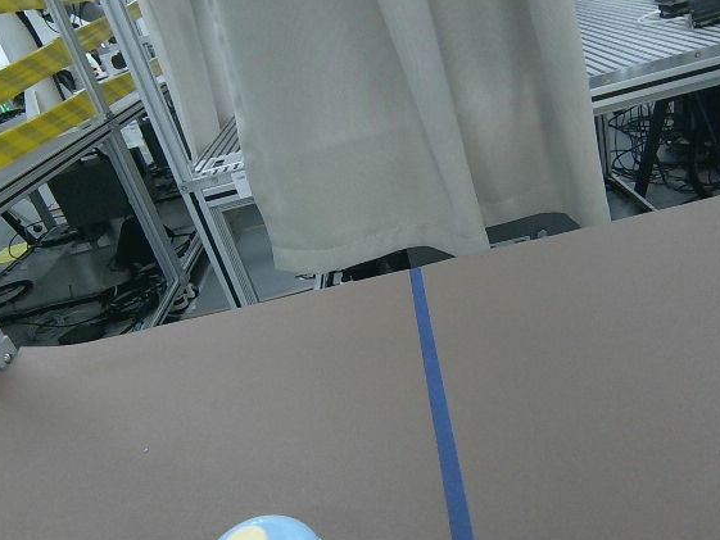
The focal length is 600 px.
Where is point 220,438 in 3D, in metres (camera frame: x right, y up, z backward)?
(-0.091, -0.110, -0.395)

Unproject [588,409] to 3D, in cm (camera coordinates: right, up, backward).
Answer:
(12.6, -7.7, -32.8)

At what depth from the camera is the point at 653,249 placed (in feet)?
1.468

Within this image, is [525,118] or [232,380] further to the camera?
[525,118]

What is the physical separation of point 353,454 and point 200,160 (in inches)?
38.77

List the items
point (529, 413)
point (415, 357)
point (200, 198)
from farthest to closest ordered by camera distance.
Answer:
point (200, 198)
point (415, 357)
point (529, 413)

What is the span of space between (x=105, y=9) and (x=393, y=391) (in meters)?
0.862

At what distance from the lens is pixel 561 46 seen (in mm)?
892

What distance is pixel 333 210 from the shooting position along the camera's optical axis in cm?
110.2

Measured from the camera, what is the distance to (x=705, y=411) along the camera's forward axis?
30.5 cm

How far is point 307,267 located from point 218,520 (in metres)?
0.828

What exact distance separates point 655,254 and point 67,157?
1840mm

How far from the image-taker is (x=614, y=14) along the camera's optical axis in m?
1.445

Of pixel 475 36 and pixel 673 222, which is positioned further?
pixel 475 36

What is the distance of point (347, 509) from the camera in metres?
0.315

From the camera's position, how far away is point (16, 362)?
558 millimetres

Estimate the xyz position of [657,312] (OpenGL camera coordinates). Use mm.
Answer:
(194, -28, -383)

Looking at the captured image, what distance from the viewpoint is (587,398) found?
1.102ft

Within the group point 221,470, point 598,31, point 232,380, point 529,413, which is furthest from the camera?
point 598,31

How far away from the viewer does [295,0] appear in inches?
37.77

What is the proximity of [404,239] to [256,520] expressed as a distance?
2.974 ft

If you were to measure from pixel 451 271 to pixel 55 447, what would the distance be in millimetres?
327

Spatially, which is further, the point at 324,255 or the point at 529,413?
the point at 324,255
